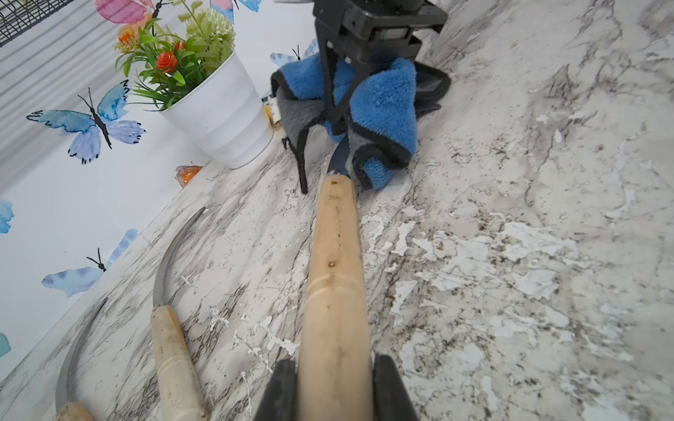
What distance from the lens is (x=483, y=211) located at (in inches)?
7.54

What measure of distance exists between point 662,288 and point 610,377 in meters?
0.042

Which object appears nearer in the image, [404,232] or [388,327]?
[388,327]

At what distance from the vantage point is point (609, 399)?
117 millimetres

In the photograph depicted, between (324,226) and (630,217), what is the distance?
14.7 centimetres

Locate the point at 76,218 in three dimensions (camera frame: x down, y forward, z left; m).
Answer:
(0.012, 0.453, 0.411)

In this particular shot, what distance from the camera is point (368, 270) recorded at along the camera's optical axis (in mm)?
206

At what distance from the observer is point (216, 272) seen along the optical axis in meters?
0.297

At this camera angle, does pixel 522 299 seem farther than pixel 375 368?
Yes

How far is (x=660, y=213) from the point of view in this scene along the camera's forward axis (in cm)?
14.5

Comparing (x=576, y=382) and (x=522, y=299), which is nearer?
(x=576, y=382)

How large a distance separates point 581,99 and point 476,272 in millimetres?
140

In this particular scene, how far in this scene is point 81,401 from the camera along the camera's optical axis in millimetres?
274

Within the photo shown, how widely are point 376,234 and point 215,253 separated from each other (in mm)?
188

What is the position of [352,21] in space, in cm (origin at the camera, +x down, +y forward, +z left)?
(-10.2, 17.0, -0.8)

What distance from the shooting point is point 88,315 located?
38.2 cm

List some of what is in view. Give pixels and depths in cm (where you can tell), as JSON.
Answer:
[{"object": "rag", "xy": [383, 115], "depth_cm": 20.5}, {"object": "held sickle", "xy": [333, 281]}]

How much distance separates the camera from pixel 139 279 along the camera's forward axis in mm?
371
